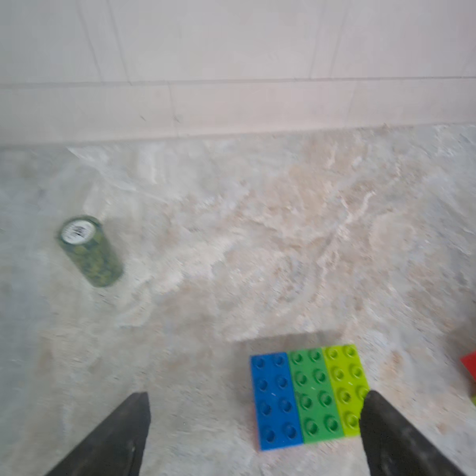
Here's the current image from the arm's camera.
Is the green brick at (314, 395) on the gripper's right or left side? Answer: Going by the photo, right.
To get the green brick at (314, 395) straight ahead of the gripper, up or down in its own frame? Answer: It's down in the gripper's frame.
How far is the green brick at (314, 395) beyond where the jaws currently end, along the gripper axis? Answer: Still 7.5 centimetres.
